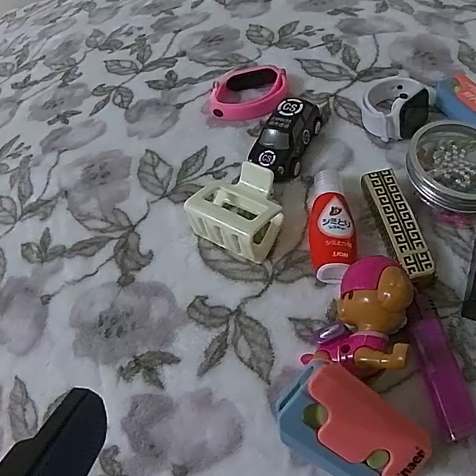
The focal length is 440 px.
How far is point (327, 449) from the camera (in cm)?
18.0
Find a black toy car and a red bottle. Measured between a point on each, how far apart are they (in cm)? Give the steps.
Black toy car: at (289, 130), depth ≈ 28.8 cm
Red bottle: at (328, 221), depth ≈ 25.3 cm
Gap across the image ≈ 6.9 cm
Depth gap = 28.8 - 25.3 = 3.5 cm
Straight-line distance = sqrt(gap across the image^2 + depth gap^2) = sqrt(6.9^2 + 3.5^2) = 7.7 cm
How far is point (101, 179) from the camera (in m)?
0.32
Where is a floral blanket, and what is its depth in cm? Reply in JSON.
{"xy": [13, 254], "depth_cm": 29.1}
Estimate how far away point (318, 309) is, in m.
0.25
